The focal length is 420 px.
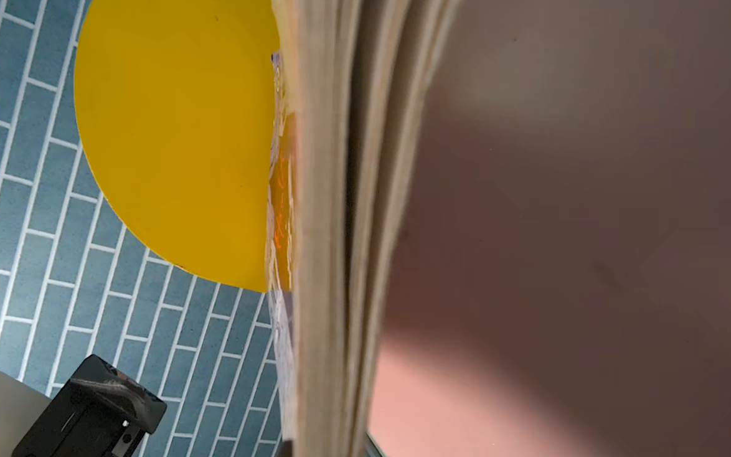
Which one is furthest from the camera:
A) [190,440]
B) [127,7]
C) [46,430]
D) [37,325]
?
[190,440]

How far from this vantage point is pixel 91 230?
0.565m

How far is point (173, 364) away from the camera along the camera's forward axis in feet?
2.202

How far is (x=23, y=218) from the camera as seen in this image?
52.1 cm

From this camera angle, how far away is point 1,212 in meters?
0.506

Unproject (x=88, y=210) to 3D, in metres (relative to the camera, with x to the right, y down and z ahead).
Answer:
(-0.400, -0.023, 0.557)

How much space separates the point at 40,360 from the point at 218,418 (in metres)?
0.304

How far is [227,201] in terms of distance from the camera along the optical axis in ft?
0.783

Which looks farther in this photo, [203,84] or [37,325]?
[37,325]

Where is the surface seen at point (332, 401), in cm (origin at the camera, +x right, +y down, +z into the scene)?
(-0.6, 2.6, 6.7)

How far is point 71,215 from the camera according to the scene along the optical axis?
0.547 m

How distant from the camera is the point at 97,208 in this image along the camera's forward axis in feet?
1.844

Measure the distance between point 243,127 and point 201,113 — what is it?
0.080 ft

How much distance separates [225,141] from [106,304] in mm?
509

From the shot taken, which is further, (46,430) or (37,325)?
(37,325)

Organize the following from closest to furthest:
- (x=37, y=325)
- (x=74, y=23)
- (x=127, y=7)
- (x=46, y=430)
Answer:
(x=127, y=7)
(x=46, y=430)
(x=74, y=23)
(x=37, y=325)

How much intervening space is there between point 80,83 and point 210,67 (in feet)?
0.216

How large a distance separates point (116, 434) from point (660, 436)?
11.62 inches

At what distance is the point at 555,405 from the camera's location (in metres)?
0.103

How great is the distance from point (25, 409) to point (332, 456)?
0.938ft

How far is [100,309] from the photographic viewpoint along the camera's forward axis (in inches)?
23.46

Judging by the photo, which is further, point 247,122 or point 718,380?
point 247,122

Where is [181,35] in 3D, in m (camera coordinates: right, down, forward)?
(-0.098, -0.096, 0.210)
